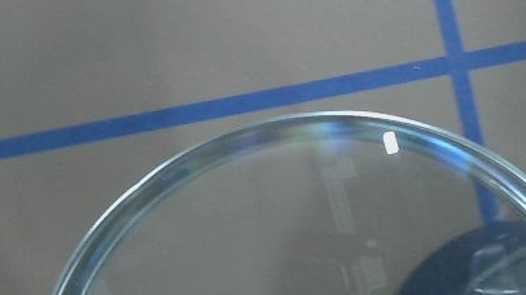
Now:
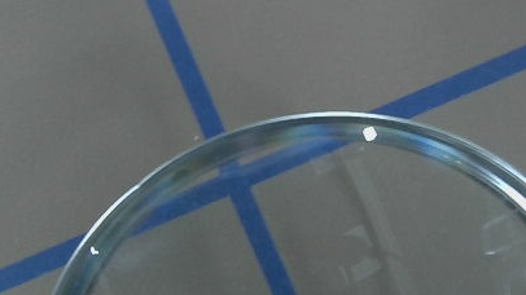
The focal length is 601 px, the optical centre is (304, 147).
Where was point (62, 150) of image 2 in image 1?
out of view
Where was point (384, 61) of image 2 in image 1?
out of view
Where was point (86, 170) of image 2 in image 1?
out of view
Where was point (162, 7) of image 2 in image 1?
out of view
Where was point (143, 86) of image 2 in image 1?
out of view
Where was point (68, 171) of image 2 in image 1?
out of view
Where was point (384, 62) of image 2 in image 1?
out of view
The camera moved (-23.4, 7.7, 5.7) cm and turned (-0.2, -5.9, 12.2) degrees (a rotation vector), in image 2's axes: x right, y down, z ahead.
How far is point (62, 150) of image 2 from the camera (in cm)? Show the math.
Match in image 1: out of view, so can't triangulate
Depth by eye ≈ 27.3 cm
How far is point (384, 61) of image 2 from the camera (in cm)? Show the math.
Match in image 1: out of view, so can't triangulate
Depth by eye ≈ 26.8 cm
